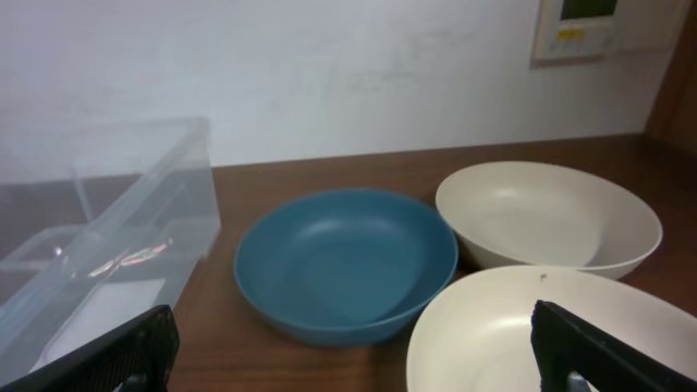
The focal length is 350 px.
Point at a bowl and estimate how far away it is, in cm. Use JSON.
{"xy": [346, 257], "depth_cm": 37.2}
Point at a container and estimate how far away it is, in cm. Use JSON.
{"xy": [110, 222], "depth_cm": 23.4}
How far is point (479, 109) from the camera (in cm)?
58.7
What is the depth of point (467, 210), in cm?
42.7
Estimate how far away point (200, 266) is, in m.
0.386
